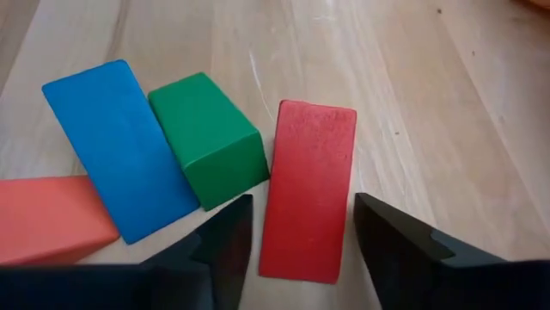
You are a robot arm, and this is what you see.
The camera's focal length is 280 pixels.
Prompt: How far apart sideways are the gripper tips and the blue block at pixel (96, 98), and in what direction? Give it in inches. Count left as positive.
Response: 2.9

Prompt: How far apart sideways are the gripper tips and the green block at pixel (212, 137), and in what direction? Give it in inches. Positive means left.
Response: 1.3

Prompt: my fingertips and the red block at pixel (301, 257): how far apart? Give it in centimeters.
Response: 2.1

